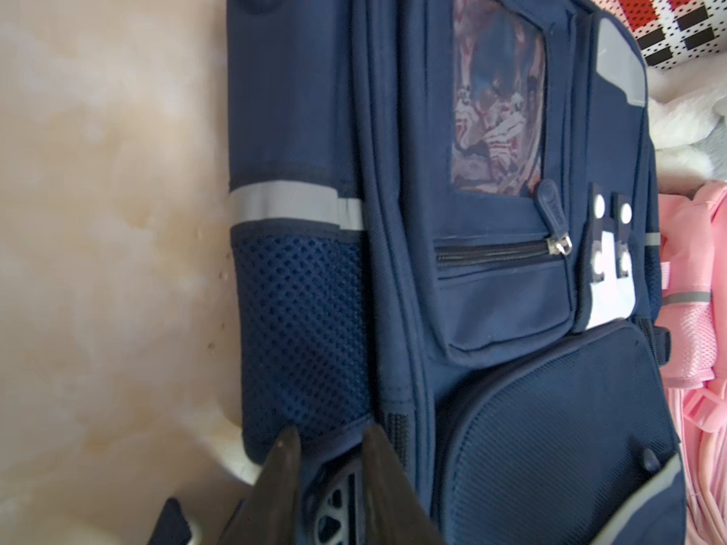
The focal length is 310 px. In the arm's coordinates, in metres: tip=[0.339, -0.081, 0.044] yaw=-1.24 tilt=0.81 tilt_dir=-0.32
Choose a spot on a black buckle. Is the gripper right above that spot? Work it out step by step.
Black buckle: at (335, 500)
Spot straight below the gripper: (328, 442)
Gap right in the picture ≈ 0.001 m
Gap up in the picture ≈ -0.015 m
Picture right, in the arm's axes = (cos(yaw), sin(yaw)) = (cos(-1.24), sin(-1.24)) = (0.325, -0.946)
Picture up, in the arm's axes = (-sin(yaw), cos(yaw)) = (0.946, 0.325)
Move = gap right * picture right + gap up * picture up = 0.001 * (0.325, -0.946) + (-0.015) * (0.946, 0.325) = (-0.014, -0.006) m
Target = tip + move = (0.339, -0.081) + (-0.014, -0.006) = (0.325, -0.087) m
Length of the move = sqrt((-0.014)^2 + (-0.006)^2) = 0.015 m
Lined up (within 0.02 m)? 0.015 < 0.02, so yes
